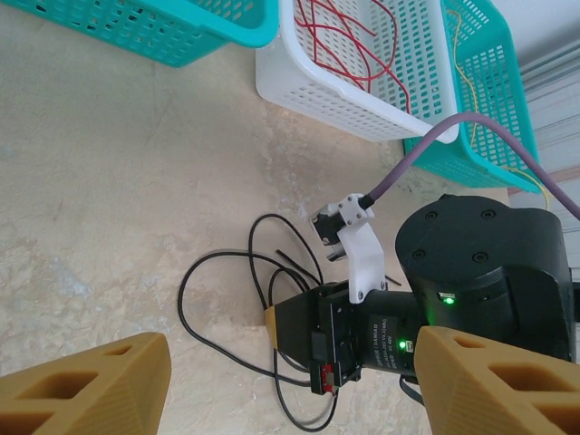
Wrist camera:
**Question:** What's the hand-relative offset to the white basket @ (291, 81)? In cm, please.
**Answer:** 0.2 cm to the right, 4.1 cm up, 27.5 cm forward

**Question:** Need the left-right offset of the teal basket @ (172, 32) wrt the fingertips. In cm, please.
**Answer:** 8.6 cm to the left

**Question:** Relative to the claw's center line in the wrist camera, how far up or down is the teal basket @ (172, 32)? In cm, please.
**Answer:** 8.0 cm up

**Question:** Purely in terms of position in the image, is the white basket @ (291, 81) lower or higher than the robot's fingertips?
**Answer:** Higher

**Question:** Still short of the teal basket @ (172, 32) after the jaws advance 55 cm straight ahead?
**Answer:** No

